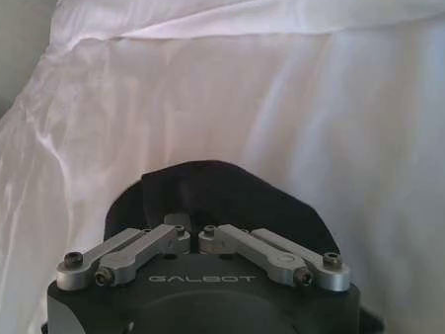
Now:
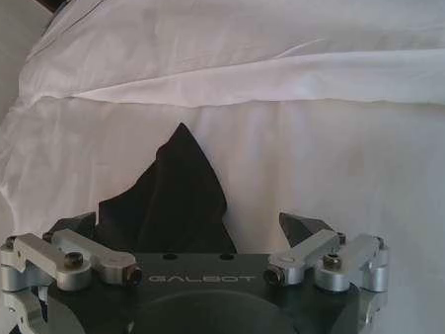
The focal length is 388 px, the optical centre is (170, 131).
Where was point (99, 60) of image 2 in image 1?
out of view
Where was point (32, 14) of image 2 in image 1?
out of view
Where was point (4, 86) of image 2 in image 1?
[30, 36]
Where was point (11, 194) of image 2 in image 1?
[56, 145]
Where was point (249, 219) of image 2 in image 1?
out of view
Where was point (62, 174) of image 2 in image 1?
[122, 123]
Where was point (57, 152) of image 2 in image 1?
[111, 98]
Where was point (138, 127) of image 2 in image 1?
[228, 64]
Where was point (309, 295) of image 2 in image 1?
on the gripper
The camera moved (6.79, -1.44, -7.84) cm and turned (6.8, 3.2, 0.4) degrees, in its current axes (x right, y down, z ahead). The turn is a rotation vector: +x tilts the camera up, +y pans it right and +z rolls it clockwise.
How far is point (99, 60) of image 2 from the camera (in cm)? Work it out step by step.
Match in image 1: out of view, so can't triangulate
Estimated depth ≈ 60.1 cm
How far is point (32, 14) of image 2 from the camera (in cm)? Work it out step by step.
Match in image 1: out of view, so can't triangulate
Estimated depth ≈ 339.3 cm
